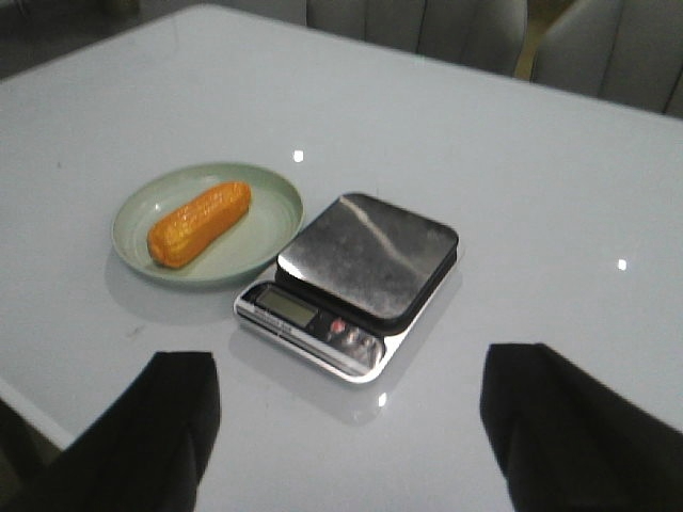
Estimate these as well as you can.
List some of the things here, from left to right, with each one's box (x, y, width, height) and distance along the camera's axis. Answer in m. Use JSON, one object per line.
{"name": "light green plate", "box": [112, 163, 192, 123], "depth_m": 0.584}
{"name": "digital kitchen scale", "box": [234, 193, 225, 190], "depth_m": 0.450}
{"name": "gray chair", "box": [306, 0, 221, 76], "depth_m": 1.051}
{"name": "gray chair", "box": [531, 0, 152, 118], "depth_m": 0.990}

